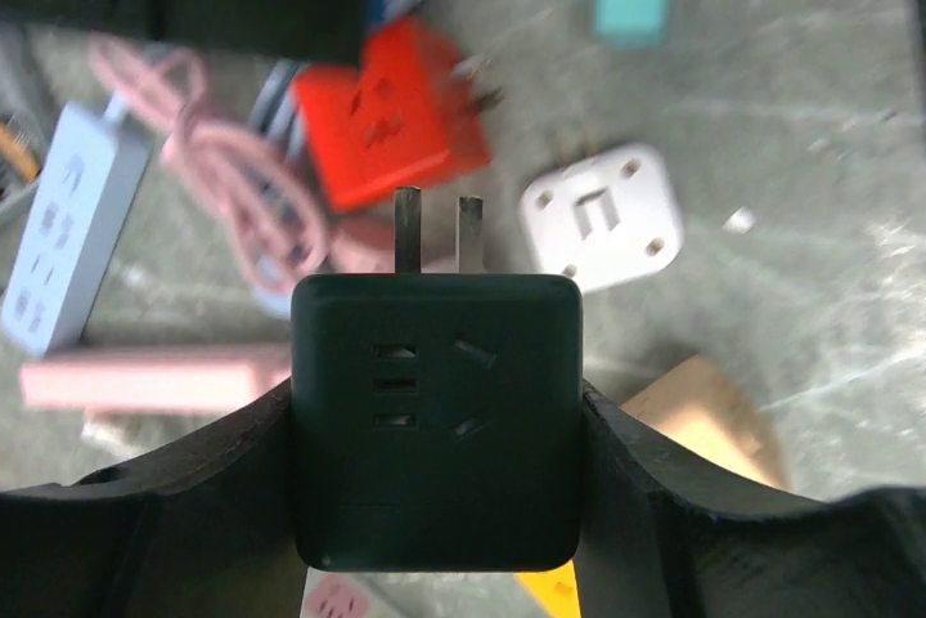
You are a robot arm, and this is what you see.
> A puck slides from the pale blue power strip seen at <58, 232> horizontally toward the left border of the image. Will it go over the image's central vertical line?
No.
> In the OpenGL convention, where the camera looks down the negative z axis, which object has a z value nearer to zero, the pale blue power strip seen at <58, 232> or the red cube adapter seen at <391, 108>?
The red cube adapter.
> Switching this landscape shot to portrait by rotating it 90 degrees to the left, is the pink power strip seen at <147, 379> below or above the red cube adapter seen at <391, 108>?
Below.
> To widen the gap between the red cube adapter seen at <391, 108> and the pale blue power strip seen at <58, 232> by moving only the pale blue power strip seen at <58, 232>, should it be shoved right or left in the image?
Left.
